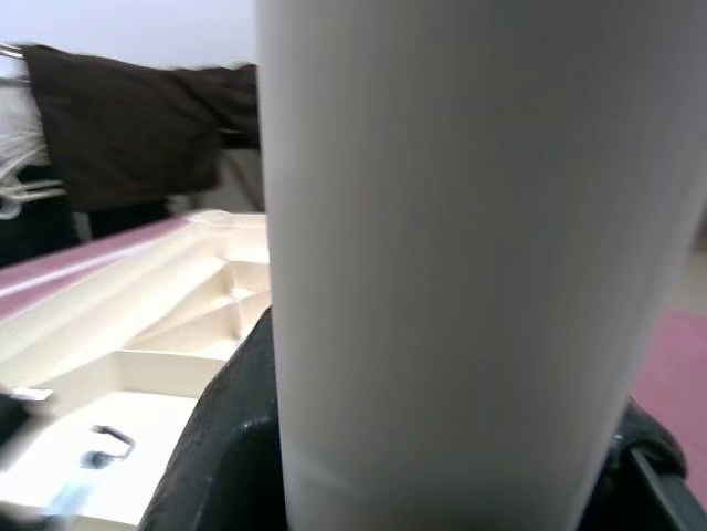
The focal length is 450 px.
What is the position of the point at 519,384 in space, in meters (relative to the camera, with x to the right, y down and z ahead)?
(0.019, 0.015, 0.052)

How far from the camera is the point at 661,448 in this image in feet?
0.205

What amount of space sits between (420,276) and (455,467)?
0.089 ft

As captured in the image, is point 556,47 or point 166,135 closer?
point 556,47

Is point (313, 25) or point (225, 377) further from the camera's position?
point (225, 377)

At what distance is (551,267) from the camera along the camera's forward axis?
0.047 m

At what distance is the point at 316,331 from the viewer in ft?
0.186

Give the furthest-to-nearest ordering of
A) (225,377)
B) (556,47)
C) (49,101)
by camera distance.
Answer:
(49,101)
(225,377)
(556,47)

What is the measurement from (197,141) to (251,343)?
90.2 cm

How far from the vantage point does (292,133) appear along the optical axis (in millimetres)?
51

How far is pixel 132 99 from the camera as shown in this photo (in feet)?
2.633

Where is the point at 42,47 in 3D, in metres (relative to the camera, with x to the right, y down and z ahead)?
(-0.525, -0.353, 0.739)

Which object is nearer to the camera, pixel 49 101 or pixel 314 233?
pixel 314 233

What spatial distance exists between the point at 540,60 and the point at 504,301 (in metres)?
0.024

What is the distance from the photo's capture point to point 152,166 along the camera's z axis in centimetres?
83.7

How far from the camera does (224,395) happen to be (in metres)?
0.064

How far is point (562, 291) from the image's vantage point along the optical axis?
0.158 feet

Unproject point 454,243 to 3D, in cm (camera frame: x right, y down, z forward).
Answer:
(1.0, -0.2, 4.7)

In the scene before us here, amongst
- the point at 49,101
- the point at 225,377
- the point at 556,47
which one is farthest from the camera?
the point at 49,101

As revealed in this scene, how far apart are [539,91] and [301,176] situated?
0.087 ft

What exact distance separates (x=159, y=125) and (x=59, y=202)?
229 mm

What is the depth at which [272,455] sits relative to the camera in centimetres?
6.2
